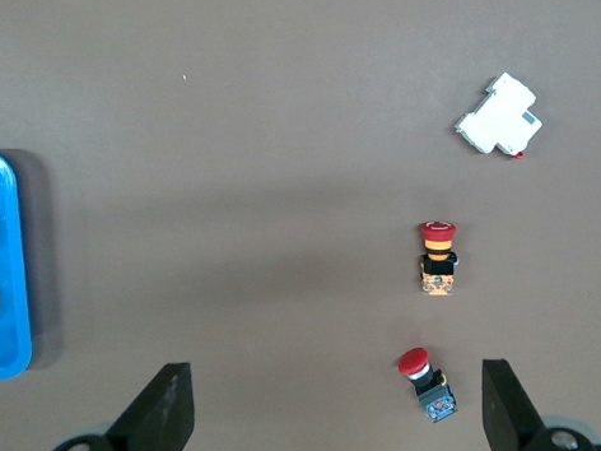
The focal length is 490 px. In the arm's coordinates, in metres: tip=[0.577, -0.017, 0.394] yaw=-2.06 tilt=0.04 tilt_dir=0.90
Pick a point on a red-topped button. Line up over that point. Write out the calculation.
Red-topped button: pixel (436, 229)
Spot straight below the gripper: (371, 205)
Error right in the image ~ 0.070 m
Error up in the image ~ -0.024 m
Image right, in the arm's axes = (cos(yaw), sin(yaw)) = (cos(-2.06), sin(-2.06)) = (-0.470, -0.883)
Image up, in the arm's axes = (-sin(yaw), cos(yaw)) = (0.883, -0.470)
Move = error right * image right + error up * image up = 0.070 * (-0.470, -0.883) + (-0.024) * (0.883, -0.470) = (-0.054, -0.051) m
New position = tip + move = (0.577, -0.017) + (-0.054, -0.051) = (0.523, -0.068) m
Distance to move = sqrt((-0.054)**2 + (-0.051)**2) = 0.074 m
Already lined up (within 0.02 m)? 0.074 >= 0.02, so no
